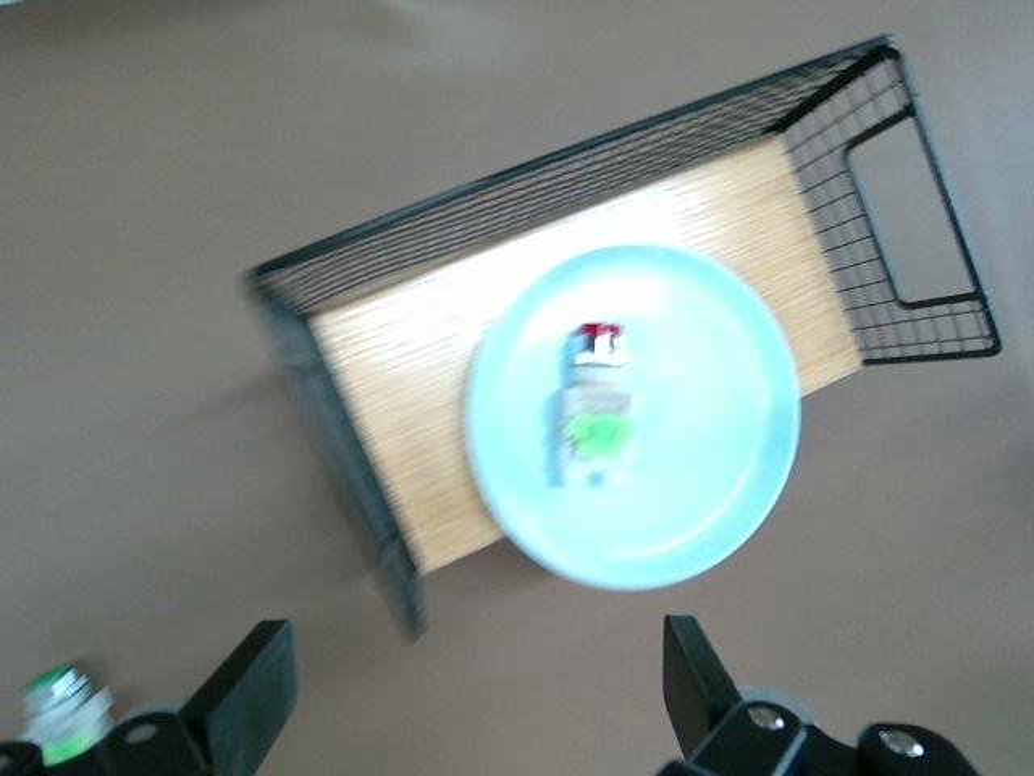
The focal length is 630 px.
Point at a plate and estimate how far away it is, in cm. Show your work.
Pixel: (708, 375)
Opposite edges: (632, 246), (632, 589)
Apparent size = 589 - 246 = 343 px
Real size ≈ 18.3 cm
Distance = focal length * real size / apparent size = 630 * 18.3 / 343 = 33.6 cm
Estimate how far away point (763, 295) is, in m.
0.367
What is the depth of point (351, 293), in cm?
32.5
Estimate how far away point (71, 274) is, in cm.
44.5
